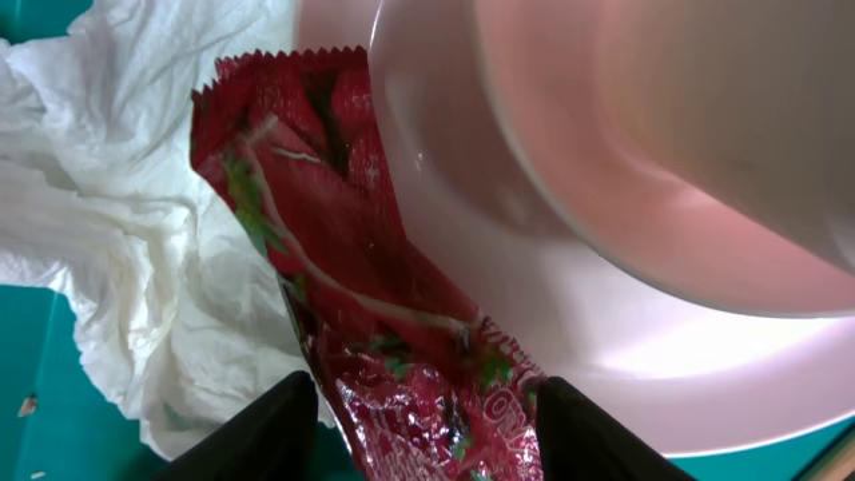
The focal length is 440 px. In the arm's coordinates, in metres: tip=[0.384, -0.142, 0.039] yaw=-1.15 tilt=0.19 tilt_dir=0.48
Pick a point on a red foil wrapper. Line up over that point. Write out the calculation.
Red foil wrapper: at (429, 378)
Where the gripper would land: (425, 395)
Gap right in the picture ≈ 0.001 m
Gap up in the picture ≈ 0.006 m
Picture right, in the arm's axes = (cos(yaw), sin(yaw)) = (cos(-1.15), sin(-1.15)) = (0.408, -0.913)
Picture up, in the arm's axes = (-sin(yaw), cos(yaw)) = (0.913, 0.408)
Move = gap right × picture right + gap up × picture up = 0.001 × (0.408, -0.913) + 0.006 × (0.913, 0.408) = (0.006, 0.002) m
New position = tip + move = (0.384, -0.142) + (0.006, 0.002) = (0.390, -0.140) m
Length of the move = √(0.006² + 0.002²) = 0.006 m
Lined up to begin with (within 0.02 m)? 0.006 < 0.02, so yes
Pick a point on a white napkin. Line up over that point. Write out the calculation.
White napkin: at (123, 235)
Where the gripper would land: (425, 395)
Gap right in the picture ≈ -0.075 m
Gap up in the picture ≈ 0.030 m
Picture right, in the arm's axes = (cos(yaw), sin(yaw)) = (cos(-1.15), sin(-1.15)) = (0.408, -0.913)
Picture up, in the arm's axes = (-sin(yaw), cos(yaw)) = (0.913, 0.408)
Move = gap right × picture right + gap up × picture up = -0.075 × (0.408, -0.913) + 0.030 × (0.913, 0.408) = (-0.003, 0.081) m
New position = tip + move = (0.384, -0.142) + (-0.003, 0.081) = (0.381, -0.061) m
Length of the move = √((-0.003)² + 0.081²) = 0.081 m
Lined up to begin with (within 0.02 m)? 0.081 ≥ 0.02, so no
